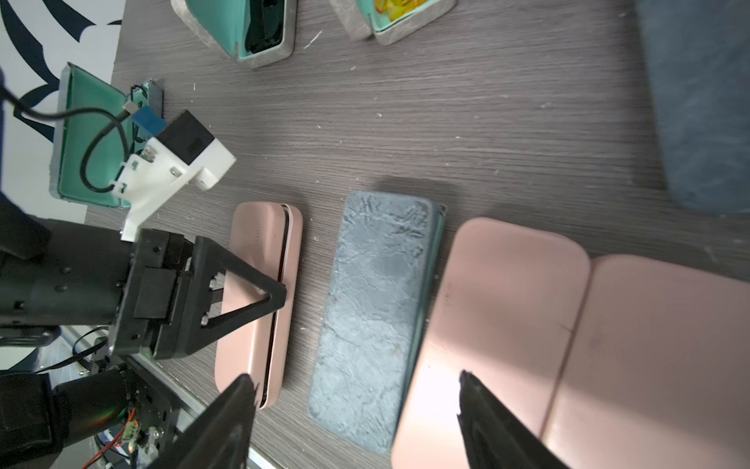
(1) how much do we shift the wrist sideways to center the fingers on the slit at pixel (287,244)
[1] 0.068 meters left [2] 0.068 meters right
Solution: 1
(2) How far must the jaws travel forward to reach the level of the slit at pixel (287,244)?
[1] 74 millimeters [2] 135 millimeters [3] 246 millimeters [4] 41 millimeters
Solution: 2
